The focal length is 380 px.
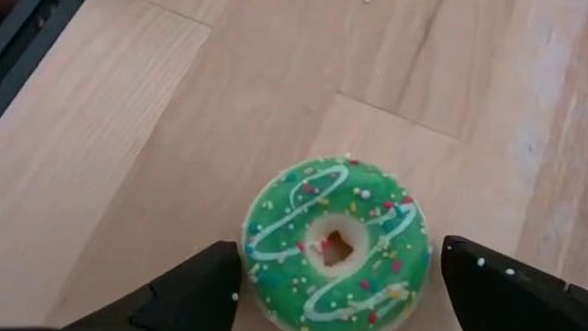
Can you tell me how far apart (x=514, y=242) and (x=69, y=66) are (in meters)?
0.138

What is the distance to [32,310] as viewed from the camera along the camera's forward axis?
0.094 metres

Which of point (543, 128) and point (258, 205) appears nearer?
point (258, 205)

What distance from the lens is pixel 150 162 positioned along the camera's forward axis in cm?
10.8

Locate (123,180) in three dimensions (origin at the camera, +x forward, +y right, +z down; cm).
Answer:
(10.6, -4.6, 0.4)

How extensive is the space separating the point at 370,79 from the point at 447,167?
0.035 metres

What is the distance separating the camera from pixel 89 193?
104 millimetres

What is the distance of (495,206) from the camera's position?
110 millimetres

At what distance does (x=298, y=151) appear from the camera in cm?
11.1

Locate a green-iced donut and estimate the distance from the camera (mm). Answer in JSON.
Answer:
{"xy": [333, 207], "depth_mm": 91}

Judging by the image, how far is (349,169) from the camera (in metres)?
0.093

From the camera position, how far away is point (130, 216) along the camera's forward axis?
103 millimetres

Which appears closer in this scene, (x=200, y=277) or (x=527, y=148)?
(x=200, y=277)

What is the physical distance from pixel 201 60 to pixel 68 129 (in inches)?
1.66

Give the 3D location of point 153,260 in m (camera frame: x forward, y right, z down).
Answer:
(0.100, -0.037, 0.025)

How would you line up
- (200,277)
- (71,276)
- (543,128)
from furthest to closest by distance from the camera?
(543,128), (71,276), (200,277)

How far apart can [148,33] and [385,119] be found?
0.077 metres

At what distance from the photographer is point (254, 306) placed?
0.325 ft
